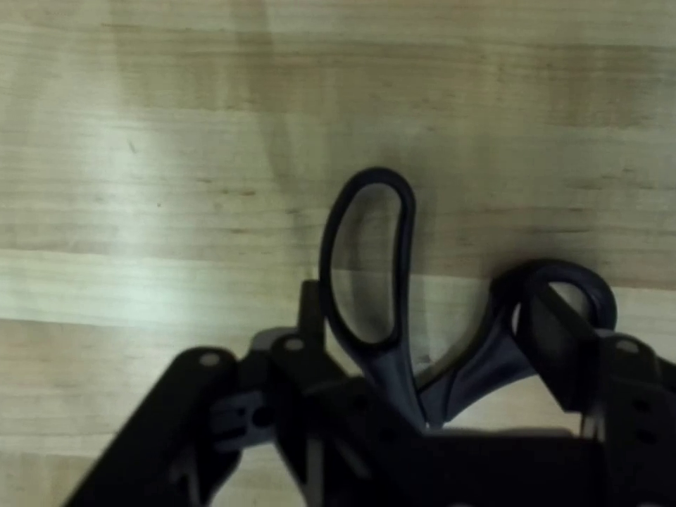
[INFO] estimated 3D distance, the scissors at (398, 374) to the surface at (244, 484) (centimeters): 7.8
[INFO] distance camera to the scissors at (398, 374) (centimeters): 18.7
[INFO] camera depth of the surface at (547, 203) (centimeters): 18.1
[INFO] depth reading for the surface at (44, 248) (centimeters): 19.4
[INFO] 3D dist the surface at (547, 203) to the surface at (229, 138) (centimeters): 11.4
